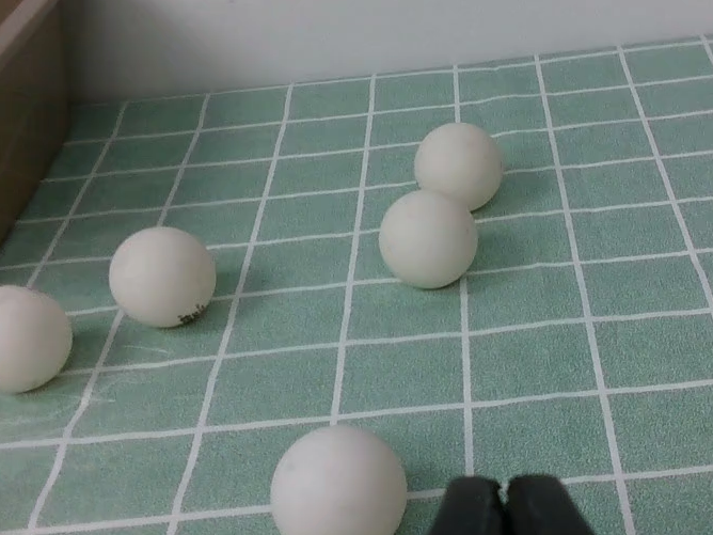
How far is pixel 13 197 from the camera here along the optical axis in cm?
49.4

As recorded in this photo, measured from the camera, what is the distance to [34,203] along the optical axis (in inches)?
20.36

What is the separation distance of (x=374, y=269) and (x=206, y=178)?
0.132 m

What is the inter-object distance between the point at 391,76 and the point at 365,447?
33.4cm

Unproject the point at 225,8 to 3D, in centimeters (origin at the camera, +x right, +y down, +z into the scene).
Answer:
(-7.3, -14.8, 57.1)

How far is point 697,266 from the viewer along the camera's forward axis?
0.382 m

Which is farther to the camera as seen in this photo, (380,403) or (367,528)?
(380,403)

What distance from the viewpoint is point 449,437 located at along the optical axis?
1.085 ft

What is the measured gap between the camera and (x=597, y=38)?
564 millimetres

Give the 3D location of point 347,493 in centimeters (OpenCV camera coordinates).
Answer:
(-0.3, 6.5, 27.6)

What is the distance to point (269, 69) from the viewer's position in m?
0.591

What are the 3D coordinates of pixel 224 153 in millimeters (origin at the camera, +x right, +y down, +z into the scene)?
(-69, -61, 530)

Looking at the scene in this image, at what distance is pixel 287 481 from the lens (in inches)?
11.19

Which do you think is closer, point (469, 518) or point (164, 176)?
point (469, 518)

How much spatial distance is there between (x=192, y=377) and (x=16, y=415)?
0.216 feet

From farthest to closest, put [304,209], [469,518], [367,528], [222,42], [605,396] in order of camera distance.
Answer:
[222,42]
[304,209]
[605,396]
[367,528]
[469,518]

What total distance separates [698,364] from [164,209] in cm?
27.4

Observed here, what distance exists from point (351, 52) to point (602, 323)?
280mm

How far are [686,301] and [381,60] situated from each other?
0.279 meters

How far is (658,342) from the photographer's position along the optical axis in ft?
1.149

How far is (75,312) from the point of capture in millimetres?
432

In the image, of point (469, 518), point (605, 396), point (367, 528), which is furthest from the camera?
point (605, 396)

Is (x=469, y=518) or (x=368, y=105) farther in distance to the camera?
(x=368, y=105)
